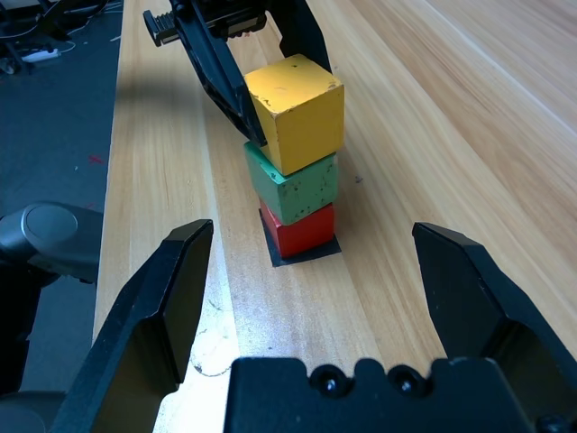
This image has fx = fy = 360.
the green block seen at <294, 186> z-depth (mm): 195
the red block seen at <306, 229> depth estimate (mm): 231
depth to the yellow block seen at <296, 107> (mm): 165
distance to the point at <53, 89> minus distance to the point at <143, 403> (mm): 1803
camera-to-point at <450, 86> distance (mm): 353
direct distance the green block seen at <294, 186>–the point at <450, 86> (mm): 251
